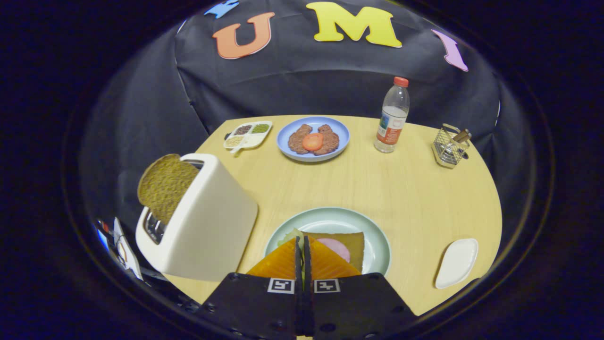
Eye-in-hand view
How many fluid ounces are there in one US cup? There are 8 US fluid ounces in one US cup.
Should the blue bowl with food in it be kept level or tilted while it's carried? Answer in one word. Level
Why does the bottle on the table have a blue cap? Its cap is red, not blue.
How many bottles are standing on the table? There is one bottle on the table.
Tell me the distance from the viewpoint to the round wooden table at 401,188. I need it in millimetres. 292
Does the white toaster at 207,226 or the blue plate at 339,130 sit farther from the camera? blue plate
